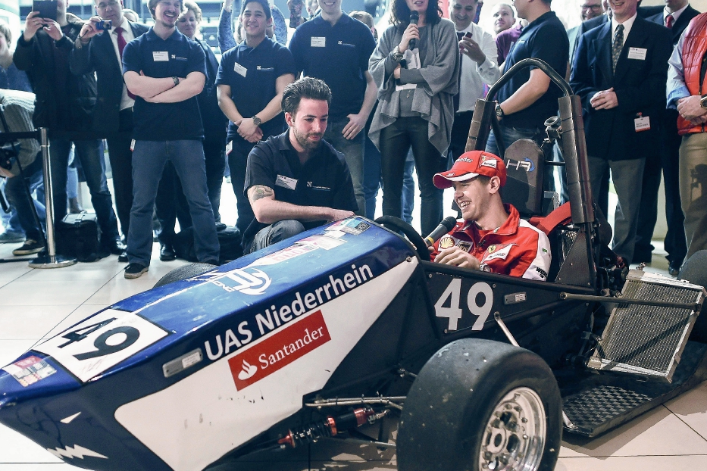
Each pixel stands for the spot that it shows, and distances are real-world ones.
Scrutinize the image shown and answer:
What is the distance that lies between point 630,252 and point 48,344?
4064mm

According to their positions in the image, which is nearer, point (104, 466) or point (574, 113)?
point (104, 466)

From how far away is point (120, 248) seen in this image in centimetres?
617

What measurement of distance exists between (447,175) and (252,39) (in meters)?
2.90

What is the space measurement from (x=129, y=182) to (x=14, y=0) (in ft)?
21.2

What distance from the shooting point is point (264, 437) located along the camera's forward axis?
2.15 metres

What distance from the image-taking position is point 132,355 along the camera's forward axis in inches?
75.1

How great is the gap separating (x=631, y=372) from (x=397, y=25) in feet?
9.23

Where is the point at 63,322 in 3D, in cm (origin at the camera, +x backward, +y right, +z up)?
(-417, -163, -49)

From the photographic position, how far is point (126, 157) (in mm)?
5785

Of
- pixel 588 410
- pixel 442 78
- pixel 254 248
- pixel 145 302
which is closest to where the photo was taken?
pixel 145 302

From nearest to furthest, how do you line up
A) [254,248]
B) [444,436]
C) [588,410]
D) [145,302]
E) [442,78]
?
[444,436] < [145,302] < [588,410] < [254,248] < [442,78]

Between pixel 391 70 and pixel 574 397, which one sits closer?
pixel 574 397

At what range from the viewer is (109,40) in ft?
18.6

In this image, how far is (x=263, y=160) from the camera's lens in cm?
353

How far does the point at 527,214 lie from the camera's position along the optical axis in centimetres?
310

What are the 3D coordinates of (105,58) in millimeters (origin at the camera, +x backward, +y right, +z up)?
(-5655, -1875, 1339)

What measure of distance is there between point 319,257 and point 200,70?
3459 mm

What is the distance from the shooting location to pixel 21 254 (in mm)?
6103

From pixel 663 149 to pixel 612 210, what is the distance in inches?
117

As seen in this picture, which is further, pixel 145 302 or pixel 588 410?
pixel 588 410

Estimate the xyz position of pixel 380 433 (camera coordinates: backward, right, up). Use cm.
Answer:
(-235, 9, -64)

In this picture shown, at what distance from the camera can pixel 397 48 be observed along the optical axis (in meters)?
4.63
